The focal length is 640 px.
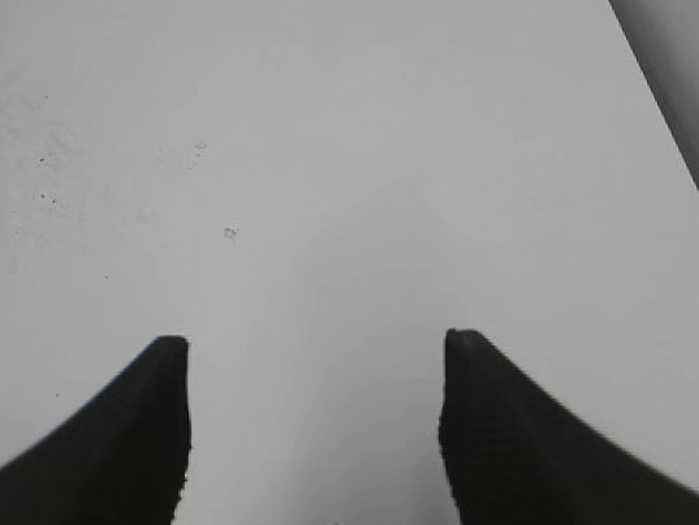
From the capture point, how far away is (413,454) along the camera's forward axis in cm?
33.3

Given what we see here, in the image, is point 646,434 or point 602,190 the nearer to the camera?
point 646,434

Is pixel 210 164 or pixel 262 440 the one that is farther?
pixel 210 164

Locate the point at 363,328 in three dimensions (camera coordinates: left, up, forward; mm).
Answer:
(-8, -39, 374)

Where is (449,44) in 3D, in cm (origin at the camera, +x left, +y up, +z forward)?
(-8.2, 17.9, 52.8)

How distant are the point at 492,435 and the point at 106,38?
0.525 meters

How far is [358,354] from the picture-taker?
36.4 centimetres

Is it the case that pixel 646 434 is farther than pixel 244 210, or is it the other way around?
pixel 244 210

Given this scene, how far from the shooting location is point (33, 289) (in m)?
0.380

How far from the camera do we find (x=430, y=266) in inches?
15.76

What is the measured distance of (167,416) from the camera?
0.100 meters

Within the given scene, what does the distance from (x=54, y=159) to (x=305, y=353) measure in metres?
0.234

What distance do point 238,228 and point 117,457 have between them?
34.0 centimetres

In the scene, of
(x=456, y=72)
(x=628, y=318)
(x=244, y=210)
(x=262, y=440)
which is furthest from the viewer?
(x=456, y=72)

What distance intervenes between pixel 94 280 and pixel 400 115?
24.7cm

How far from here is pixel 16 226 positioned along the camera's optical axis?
40.7cm

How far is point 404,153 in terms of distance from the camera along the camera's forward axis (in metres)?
0.457

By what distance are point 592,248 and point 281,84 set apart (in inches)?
10.16

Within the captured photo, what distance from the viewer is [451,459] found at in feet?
0.380

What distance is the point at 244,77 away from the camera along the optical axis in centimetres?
49.8

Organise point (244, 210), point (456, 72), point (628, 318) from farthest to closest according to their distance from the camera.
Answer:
point (456, 72)
point (244, 210)
point (628, 318)

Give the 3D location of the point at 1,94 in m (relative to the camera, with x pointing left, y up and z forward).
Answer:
(0.264, 0.128, 0.478)

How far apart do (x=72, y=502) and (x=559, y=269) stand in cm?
37.1
